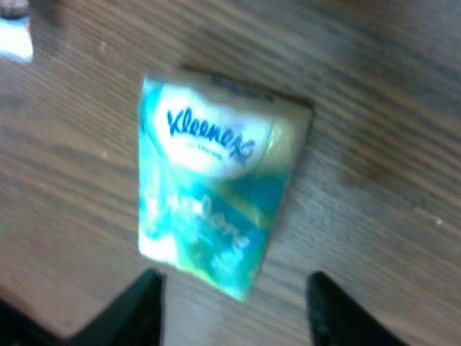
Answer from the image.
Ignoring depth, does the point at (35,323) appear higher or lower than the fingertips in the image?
Lower

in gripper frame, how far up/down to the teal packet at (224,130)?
Up: 44 mm

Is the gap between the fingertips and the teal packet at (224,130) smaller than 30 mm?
No

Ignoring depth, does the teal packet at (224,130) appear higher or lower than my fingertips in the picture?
Higher

